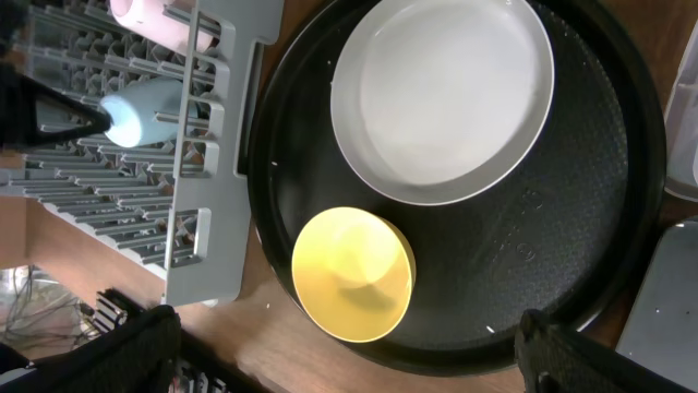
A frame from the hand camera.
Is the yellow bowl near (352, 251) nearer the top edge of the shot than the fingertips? Yes.
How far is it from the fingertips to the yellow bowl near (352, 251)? It's 26.4 centimeters.
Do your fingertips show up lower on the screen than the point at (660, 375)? No.
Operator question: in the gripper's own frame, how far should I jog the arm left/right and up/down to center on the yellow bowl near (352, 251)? It's 0.5 centimeters right and 12.9 centimeters down in the gripper's frame.
